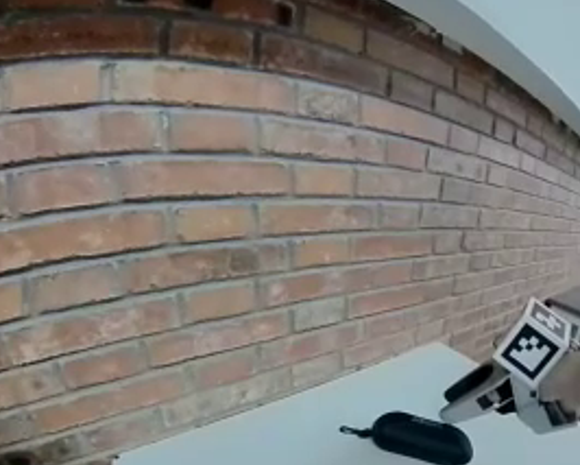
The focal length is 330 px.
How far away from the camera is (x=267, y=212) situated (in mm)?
506

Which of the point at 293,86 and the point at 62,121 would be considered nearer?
the point at 62,121

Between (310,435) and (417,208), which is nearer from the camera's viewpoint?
(310,435)

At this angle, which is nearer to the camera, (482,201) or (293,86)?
(293,86)

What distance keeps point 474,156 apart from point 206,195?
626 mm

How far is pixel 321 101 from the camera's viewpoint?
520 mm

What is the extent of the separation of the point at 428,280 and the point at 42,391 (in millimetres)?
776

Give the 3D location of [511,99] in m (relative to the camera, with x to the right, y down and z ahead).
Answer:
(0.556, -0.383, 0.779)

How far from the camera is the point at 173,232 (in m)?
0.441

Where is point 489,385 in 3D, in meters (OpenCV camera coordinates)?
(0.254, 0.180, 0.339)

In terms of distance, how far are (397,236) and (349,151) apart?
0.207m

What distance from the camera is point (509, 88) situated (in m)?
0.765

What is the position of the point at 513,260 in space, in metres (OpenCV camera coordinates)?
(0.737, 0.055, 0.966)

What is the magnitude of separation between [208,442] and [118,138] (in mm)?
458

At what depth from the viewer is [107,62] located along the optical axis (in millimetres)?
372

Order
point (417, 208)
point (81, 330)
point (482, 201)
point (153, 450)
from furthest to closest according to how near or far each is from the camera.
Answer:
point (482, 201), point (417, 208), point (153, 450), point (81, 330)

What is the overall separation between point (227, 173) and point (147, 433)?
418 mm

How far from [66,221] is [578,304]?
1.829 m

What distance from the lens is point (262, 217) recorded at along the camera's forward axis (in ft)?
1.647

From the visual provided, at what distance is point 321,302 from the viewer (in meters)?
0.584

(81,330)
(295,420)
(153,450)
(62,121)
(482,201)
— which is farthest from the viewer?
(482,201)

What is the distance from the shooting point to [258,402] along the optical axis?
54.6 cm

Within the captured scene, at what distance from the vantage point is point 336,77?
525 millimetres
